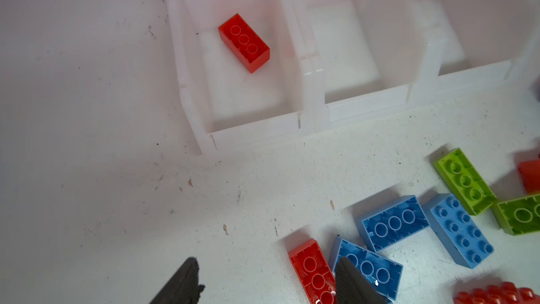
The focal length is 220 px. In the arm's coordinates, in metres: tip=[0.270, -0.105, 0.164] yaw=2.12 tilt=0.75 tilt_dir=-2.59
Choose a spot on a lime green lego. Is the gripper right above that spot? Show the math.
Lime green lego: pixel (464, 181)
Where the gripper would land: (265, 237)
Gap right in the picture ≈ 0.227 m
Gap up in the picture ≈ 0.056 m
Picture right, in the arm's axes = (cos(yaw), sin(yaw)) = (cos(2.12), sin(2.12)) = (-0.522, 0.853)
Picture up, in the arm's axes = (-sin(yaw), cos(yaw)) = (-0.853, -0.522)
Move = gap right · picture right + gap up · picture up = 0.227 · (-0.522, 0.853) + 0.056 · (-0.853, -0.522) = (-0.166, 0.164) m
Target = tip + move = (0.270, -0.105) + (-0.166, 0.164) = (0.104, 0.059) m
Length of the move = √((-0.166)² + 0.164²) = 0.233 m
Lined up (within 0.02 m)? 0.233 ≥ 0.02, so no
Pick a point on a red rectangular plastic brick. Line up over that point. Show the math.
Red rectangular plastic brick: pixel (239, 38)
Where the gripper would land: (265, 237)
Gap right in the picture ≈ -0.031 m
Gap up in the picture ≈ 0.217 m
Picture right, in the arm's axes = (cos(yaw), sin(yaw)) = (cos(2.12), sin(2.12)) = (-0.522, 0.853)
Picture up, in the arm's axes = (-sin(yaw), cos(yaw)) = (-0.853, -0.522)
Move = gap right · picture right + gap up · picture up = -0.031 · (-0.522, 0.853) + 0.217 · (-0.853, -0.522) = (-0.169, -0.140) m
Target = tip + move = (0.270, -0.105) + (-0.169, -0.140) = (0.101, -0.245) m
Length of the move = √((-0.169)² + (-0.140)²) = 0.219 m
Lined up to begin with (within 0.02 m)? 0.219 ≥ 0.02, so no
